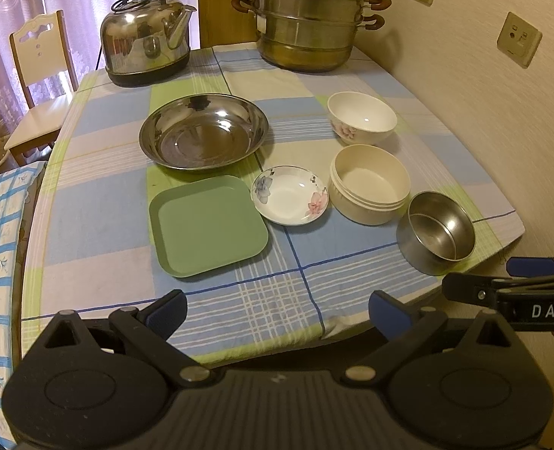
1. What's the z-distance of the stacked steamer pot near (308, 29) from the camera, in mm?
Roughly 513 mm from the viewpoint.
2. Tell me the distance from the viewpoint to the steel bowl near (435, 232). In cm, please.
The depth is 37 cm.
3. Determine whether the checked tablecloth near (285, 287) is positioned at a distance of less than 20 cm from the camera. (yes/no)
No.
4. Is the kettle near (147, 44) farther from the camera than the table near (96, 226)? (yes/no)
Yes.
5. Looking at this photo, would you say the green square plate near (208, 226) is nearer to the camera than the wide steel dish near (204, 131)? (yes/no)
Yes.
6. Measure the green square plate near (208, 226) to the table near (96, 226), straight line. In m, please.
Somewhere around 0.17 m.
